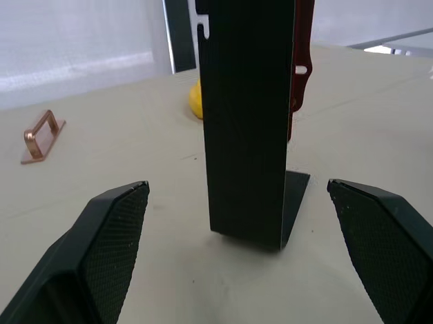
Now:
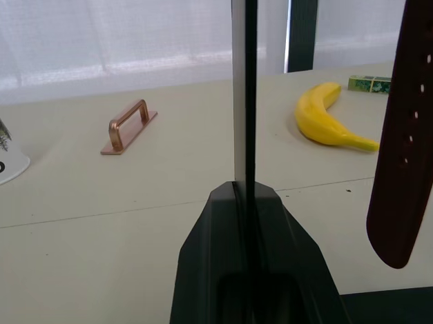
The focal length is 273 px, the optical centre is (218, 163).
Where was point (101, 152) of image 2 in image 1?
[22, 162]
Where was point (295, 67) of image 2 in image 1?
[181, 67]
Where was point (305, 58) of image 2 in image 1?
[188, 57]
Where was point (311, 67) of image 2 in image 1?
[194, 66]
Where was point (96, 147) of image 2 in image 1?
[15, 159]
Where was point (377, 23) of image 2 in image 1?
hidden
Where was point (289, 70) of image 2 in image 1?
[177, 71]
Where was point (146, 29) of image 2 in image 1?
[26, 42]
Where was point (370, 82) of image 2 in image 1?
hidden
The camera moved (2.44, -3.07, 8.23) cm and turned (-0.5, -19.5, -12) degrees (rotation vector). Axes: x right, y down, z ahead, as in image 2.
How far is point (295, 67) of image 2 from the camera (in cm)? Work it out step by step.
Same point in image 1: (181, 67)
Lens distortion: small
With the camera's turn undone = (181, 67) rotated by (0.5, 19.5, 12) degrees = (296, 66)
Disparity in x = 296 - 295 = 1 px, too small to triangulate
Estimated depth ~ 69.5 cm
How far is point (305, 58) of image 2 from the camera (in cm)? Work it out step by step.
Same point in image 1: (188, 57)
Lens distortion: small
With the camera's turn undone = (188, 57) rotated by (0.5, 19.5, 12) degrees = (306, 56)
Disparity in y = 56 - 58 = -2 px, too small to triangulate
Estimated depth ~ 68.5 cm
